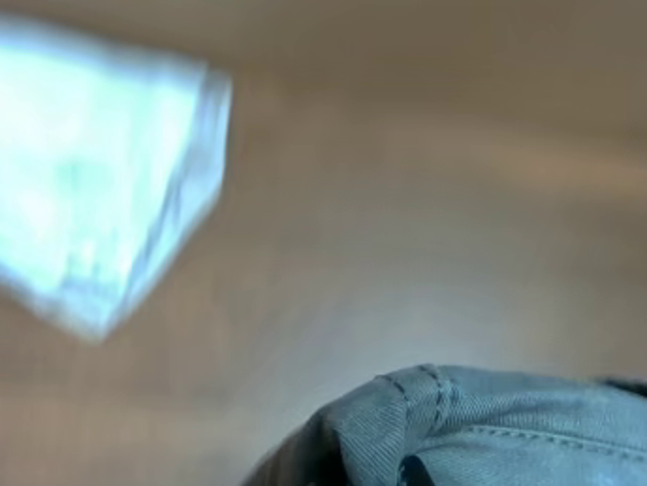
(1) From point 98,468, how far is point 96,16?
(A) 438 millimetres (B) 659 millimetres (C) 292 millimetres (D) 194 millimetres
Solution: (A) 438 millimetres
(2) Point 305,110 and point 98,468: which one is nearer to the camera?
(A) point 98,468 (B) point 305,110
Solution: (A) point 98,468
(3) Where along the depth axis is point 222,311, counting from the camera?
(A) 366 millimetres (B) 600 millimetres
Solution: (B) 600 millimetres
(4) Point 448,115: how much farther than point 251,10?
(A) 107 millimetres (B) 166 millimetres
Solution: (A) 107 millimetres
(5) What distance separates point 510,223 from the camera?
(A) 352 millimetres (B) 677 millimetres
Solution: (B) 677 millimetres
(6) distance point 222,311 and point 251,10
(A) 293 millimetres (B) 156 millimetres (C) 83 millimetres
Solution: (A) 293 millimetres
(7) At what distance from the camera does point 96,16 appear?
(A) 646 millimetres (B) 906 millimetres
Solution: (A) 646 millimetres
